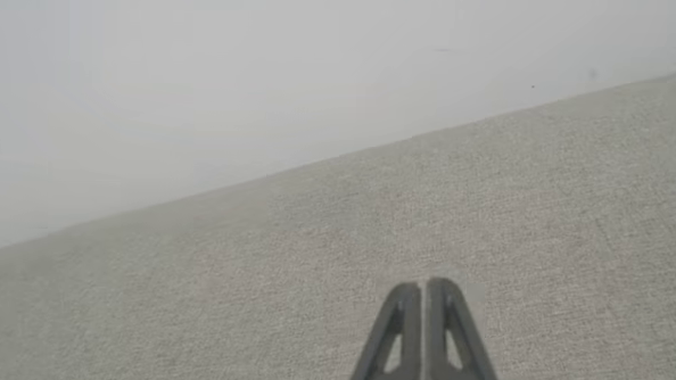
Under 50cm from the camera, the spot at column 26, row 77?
Nope.
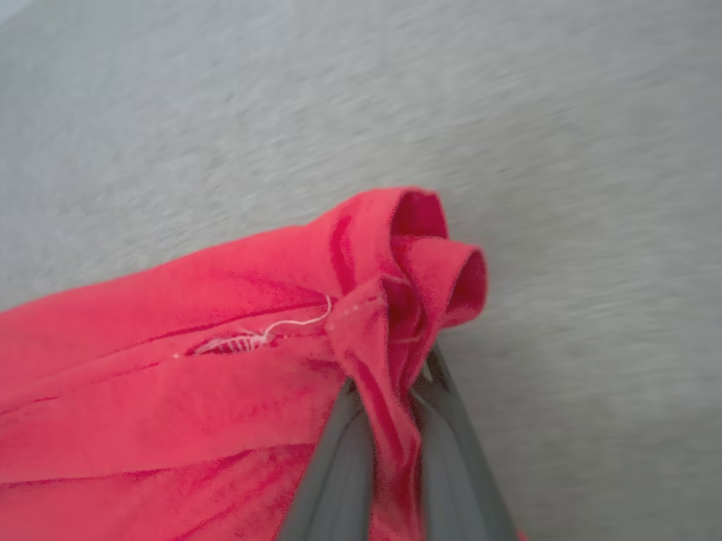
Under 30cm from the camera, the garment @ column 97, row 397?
Yep.
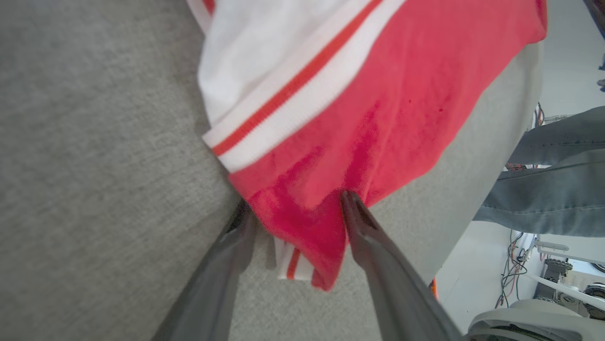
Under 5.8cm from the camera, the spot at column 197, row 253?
Nope.
